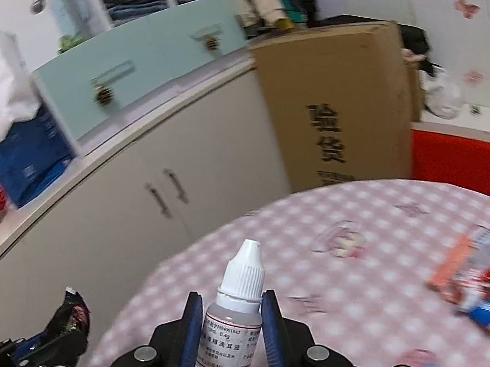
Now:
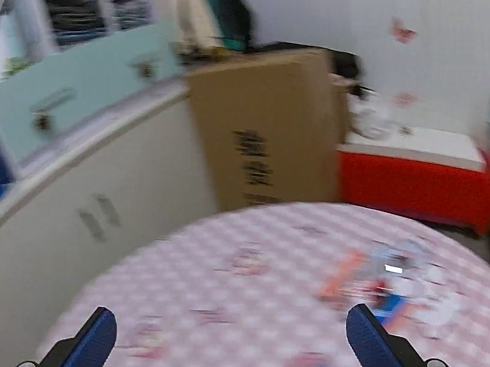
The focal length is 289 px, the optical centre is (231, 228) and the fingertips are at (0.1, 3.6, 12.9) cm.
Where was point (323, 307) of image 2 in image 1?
[432, 298]
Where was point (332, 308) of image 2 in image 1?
[441, 299]
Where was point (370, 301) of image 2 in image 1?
[480, 293]
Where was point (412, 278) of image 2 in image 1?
out of view
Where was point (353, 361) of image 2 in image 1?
[463, 361]
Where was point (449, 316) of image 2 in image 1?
out of view
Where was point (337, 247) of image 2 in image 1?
[440, 229]
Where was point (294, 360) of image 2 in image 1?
[403, 358]
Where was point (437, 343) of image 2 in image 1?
out of view
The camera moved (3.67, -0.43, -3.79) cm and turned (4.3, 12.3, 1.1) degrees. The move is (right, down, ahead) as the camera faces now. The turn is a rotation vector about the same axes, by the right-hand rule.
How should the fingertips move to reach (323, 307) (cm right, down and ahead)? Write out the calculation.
Same point in image 1: (432, 298)
Lens distortion: too large to triangulate
Depth ≈ 26.0 cm
Right of the camera ≈ 8.8 cm
Down from the camera ≈ 7.6 cm
Offset = (right, down, depth) − fingertips = (8.8, 7.6, 26.0) − (0.1, 3.6, 12.9) = (8.7, 4.0, 13.1) cm
Between the fingers? no
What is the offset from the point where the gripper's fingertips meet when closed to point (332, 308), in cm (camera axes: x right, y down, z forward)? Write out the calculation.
Same point in image 1: (441, 299)
Lens distortion: too large to triangulate
Depth ≈ 25.6 cm
Right of the camera ≈ 9.6 cm
Down from the camera ≈ 7.7 cm
Offset = (right, down, depth) − fingertips = (9.6, 7.7, 25.6) − (0.1, 3.6, 12.9) = (9.5, 4.1, 12.7) cm
Between the fingers? no
